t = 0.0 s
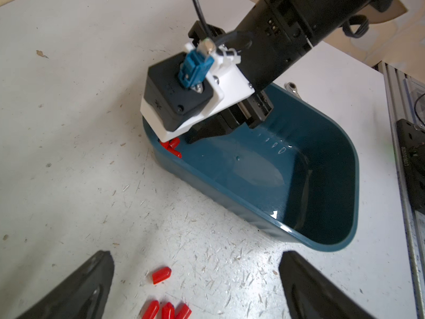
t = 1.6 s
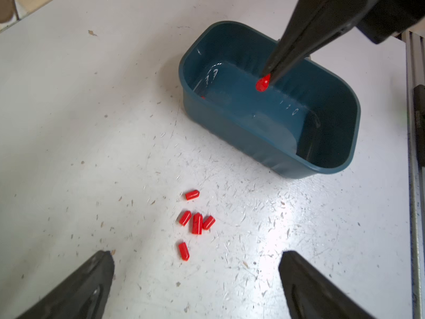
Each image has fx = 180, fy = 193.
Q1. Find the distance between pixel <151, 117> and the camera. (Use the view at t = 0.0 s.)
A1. Approximately 0.128 m.

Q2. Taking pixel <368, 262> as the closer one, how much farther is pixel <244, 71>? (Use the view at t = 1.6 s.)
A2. Estimated 0.071 m.

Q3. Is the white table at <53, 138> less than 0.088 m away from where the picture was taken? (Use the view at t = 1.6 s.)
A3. nope

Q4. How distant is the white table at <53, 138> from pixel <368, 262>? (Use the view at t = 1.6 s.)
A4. Close to 0.447 m.

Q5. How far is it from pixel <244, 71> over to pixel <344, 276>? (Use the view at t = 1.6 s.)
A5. The distance is about 0.322 m.

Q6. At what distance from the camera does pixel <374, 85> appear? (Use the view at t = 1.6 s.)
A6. 0.404 m, roughly.

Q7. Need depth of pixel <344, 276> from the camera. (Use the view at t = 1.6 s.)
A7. It's about 0.243 m away.

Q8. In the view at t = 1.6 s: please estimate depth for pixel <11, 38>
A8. About 0.257 m.

